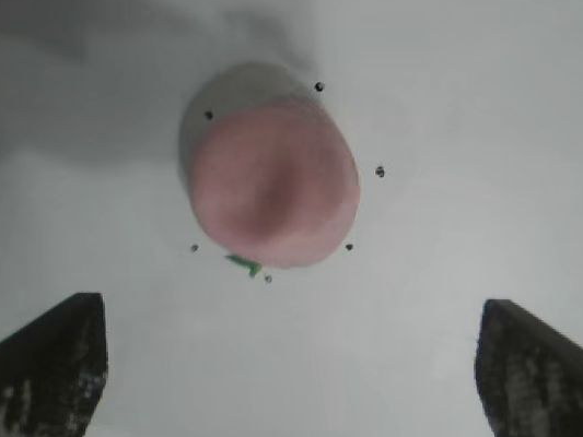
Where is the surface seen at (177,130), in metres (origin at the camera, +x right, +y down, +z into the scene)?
(-0.051, -0.039, 0.250)

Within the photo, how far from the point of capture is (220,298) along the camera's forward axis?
0.862ft

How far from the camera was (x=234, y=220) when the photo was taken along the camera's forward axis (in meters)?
0.220

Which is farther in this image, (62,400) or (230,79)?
(230,79)

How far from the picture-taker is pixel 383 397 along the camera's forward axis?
10.68 inches

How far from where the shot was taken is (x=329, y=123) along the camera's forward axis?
9.28 inches

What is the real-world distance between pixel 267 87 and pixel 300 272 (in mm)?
86

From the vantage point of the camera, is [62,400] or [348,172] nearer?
[62,400]

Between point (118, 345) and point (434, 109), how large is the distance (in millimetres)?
181

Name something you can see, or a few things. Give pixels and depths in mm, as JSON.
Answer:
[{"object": "peach", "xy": [272, 186], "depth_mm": 213}]

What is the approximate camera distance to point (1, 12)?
9.49 inches

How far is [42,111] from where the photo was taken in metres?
0.249

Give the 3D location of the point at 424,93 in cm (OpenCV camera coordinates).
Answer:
(5.9, -5.6, 24.7)

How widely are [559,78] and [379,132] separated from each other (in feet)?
0.270

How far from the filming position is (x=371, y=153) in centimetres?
25.1

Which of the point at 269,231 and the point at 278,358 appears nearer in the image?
the point at 269,231

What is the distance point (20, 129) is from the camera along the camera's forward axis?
250 millimetres
